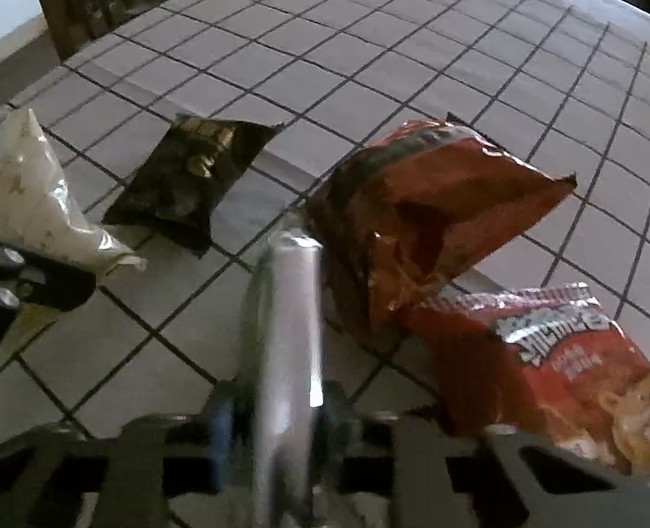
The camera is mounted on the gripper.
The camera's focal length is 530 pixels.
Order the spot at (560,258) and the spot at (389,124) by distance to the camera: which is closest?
The spot at (560,258).
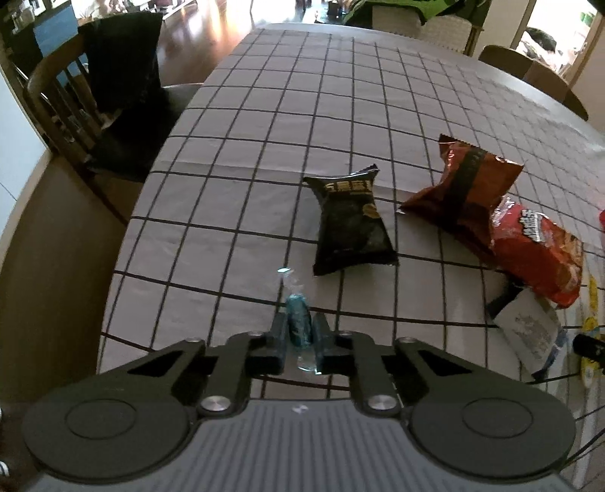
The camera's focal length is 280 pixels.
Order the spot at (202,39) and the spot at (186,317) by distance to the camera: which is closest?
The spot at (186,317).
